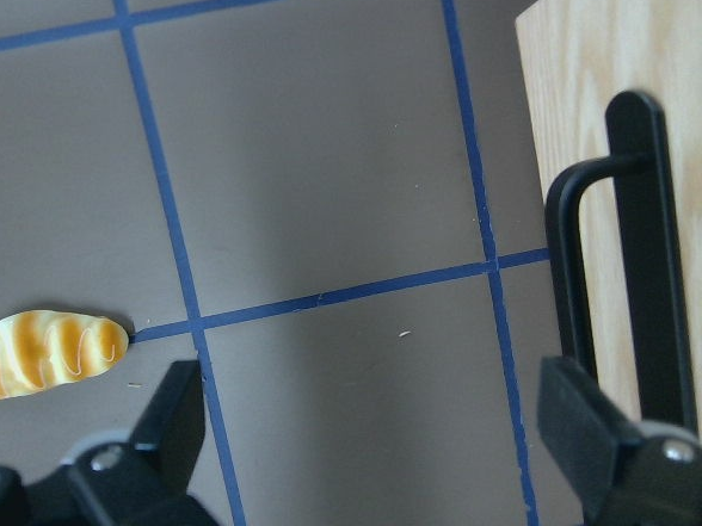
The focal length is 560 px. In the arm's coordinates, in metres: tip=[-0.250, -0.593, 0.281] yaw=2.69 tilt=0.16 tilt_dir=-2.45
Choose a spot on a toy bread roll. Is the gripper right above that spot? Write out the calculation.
Toy bread roll: at (34, 353)
Going straight down, the gripper lands at: (330, 266)
Gap right in the image ≈ -0.214 m
Gap up in the image ≈ -0.055 m
Image right, in the arm's axes = (cos(yaw), sin(yaw)) = (cos(2.69), sin(2.69)) = (-0.900, 0.436)
Image up, in the arm's axes = (-sin(yaw), cos(yaw)) = (-0.436, -0.900)
Move = gap right * image right + gap up * image up = -0.214 * (-0.900, 0.436) + (-0.055) * (-0.436, -0.900) = (0.217, -0.044) m
Target = tip + move = (-0.250, -0.593) + (0.217, -0.044) = (-0.033, -0.637) m
Distance to move = sqrt(0.217^2 + (-0.044)^2) = 0.221 m
Lined up (within 0.02 m)? 0.221 >= 0.02, so no
